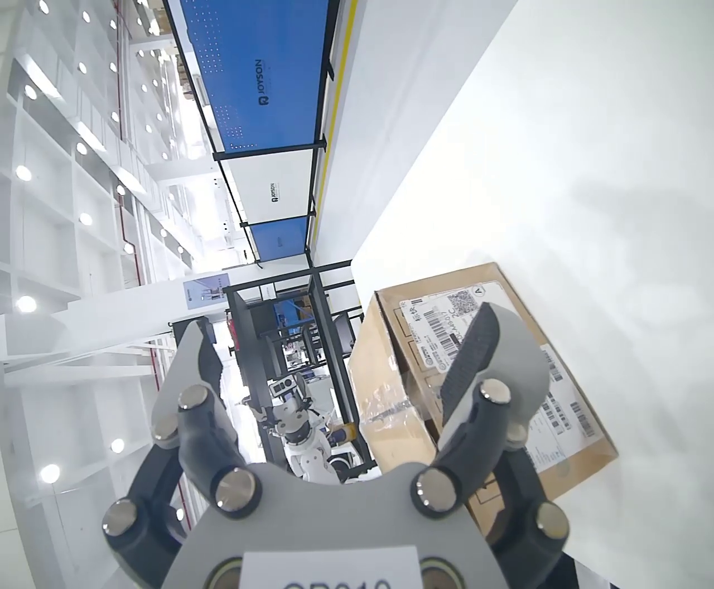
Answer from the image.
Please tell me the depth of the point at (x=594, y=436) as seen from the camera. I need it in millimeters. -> Somewhere near 242 mm.
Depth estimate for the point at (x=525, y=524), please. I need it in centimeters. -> That's 6.2 cm.
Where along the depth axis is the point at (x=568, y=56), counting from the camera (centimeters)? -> It's about 19.2 cm away.
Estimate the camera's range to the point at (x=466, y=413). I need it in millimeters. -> Estimated at 73 mm.
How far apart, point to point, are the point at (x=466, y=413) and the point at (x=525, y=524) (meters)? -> It comes to 0.028 m.
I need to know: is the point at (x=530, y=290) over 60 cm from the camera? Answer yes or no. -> No
